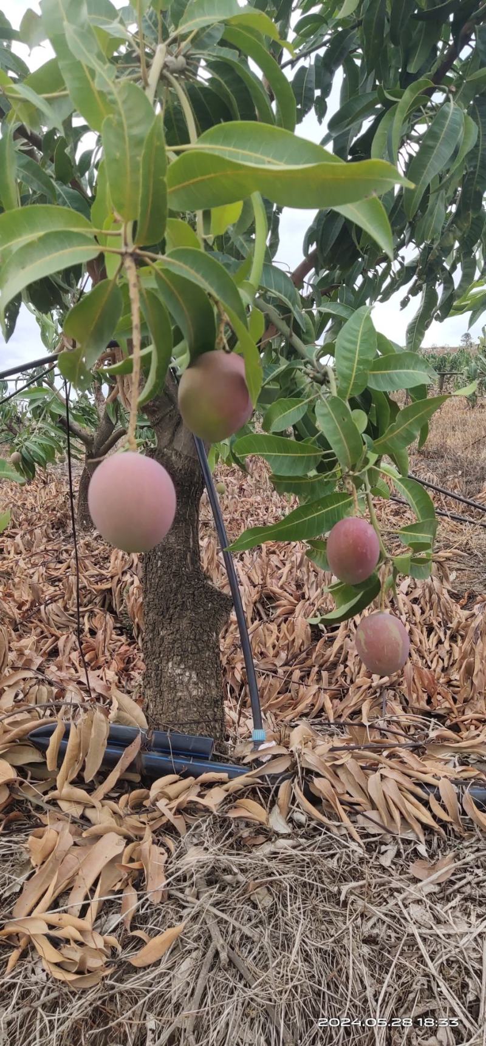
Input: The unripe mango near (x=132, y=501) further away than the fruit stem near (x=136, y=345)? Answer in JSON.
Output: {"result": true}
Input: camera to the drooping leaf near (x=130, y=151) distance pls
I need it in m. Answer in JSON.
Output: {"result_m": 0.612}
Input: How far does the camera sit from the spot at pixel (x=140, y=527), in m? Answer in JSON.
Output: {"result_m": 0.676}
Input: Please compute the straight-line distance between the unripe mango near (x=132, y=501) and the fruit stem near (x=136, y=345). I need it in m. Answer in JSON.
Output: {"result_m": 0.154}
